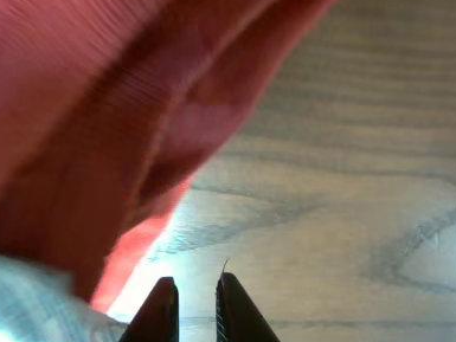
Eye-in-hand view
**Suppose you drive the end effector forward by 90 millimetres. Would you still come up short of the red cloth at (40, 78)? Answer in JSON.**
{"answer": false}

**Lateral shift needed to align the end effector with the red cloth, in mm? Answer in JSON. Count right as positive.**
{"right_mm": -45}

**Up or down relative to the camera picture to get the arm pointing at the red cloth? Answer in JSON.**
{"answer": "up"}

